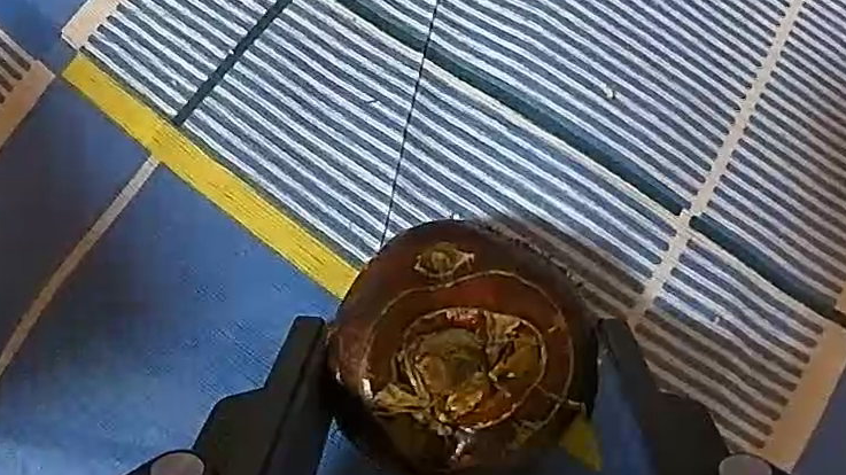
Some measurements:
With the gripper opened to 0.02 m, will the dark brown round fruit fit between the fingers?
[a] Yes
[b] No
b
